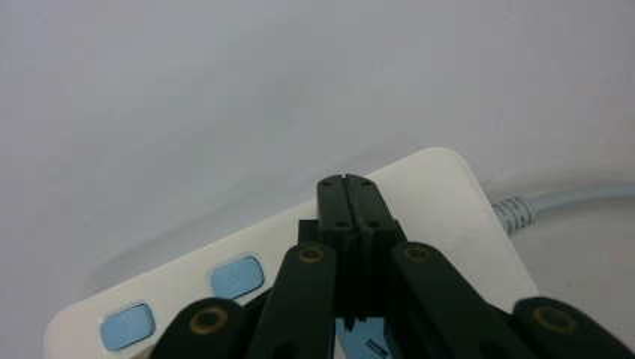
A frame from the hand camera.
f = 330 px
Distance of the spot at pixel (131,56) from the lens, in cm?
around 17.0 centimeters

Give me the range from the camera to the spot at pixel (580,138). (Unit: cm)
around 14.6 centimeters

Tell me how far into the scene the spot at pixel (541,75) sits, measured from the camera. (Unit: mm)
around 153 millimeters

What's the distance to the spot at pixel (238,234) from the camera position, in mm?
around 118 millimeters

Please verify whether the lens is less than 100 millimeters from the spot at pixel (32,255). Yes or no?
no

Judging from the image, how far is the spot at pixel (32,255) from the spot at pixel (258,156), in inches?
around 4.6 inches

